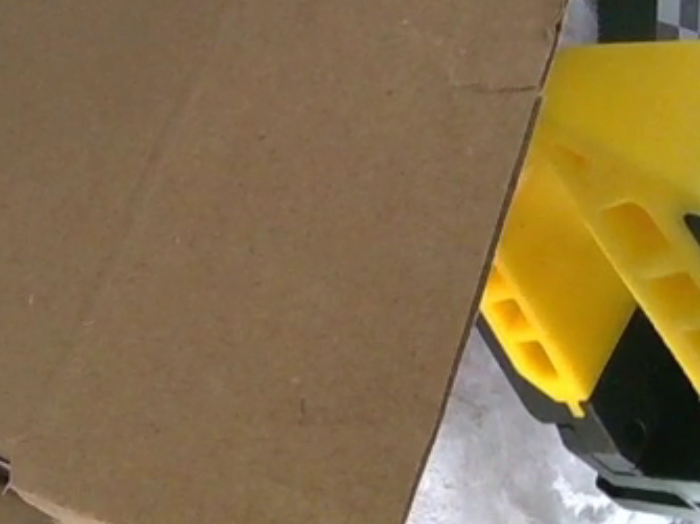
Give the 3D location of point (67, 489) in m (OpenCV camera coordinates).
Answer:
(-0.034, 0.028, 0.095)

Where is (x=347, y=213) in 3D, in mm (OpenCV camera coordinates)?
(0, -6, 100)

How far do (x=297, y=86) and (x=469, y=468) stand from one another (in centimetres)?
42.2

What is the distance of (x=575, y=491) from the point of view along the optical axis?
0.619 metres

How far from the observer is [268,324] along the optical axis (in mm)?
96

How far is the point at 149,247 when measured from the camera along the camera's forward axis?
4.29 inches

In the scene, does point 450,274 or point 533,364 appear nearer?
point 450,274

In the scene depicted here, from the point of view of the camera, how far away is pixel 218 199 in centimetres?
10.8

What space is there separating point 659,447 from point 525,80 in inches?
4.35

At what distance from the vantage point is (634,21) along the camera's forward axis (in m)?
0.584

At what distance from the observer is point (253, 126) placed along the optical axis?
11.1 centimetres

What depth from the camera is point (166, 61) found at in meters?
0.126

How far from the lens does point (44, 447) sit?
0.100m

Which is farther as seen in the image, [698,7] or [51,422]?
[698,7]

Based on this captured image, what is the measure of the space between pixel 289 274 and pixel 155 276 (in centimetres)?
2.0

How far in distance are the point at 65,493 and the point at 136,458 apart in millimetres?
11

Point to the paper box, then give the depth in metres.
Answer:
[166, 182], 0.113 metres

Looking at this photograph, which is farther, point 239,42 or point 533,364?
point 533,364
